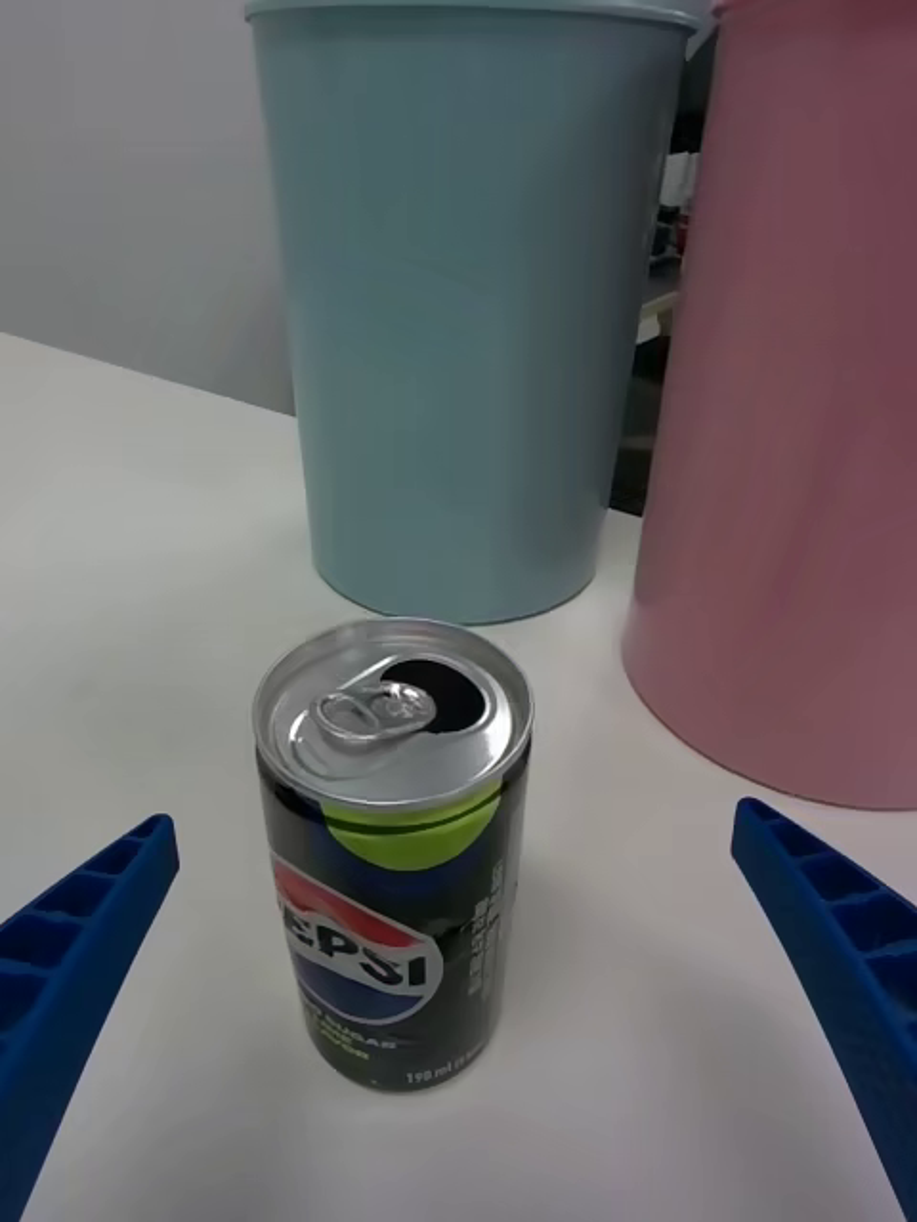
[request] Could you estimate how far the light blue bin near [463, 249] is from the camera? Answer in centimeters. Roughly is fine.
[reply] ~24 centimeters
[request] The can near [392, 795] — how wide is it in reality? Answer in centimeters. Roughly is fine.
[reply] ~5 centimeters
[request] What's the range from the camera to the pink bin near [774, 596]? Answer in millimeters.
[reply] ~227 millimeters
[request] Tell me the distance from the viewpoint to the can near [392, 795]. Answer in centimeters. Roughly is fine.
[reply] ~12 centimeters
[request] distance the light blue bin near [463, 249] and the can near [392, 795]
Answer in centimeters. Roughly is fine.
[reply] ~19 centimeters
